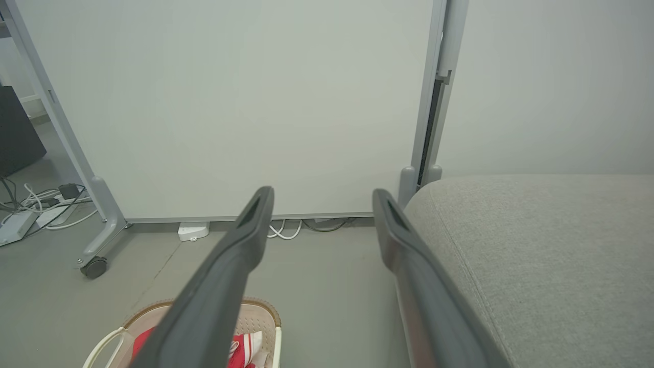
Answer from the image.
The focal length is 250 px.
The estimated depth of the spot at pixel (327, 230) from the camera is 85.8 cm.
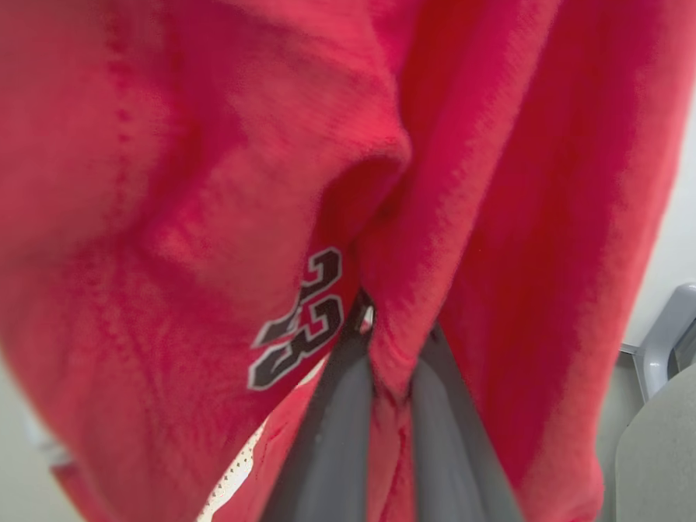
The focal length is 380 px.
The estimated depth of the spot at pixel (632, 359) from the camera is 68.8 cm.
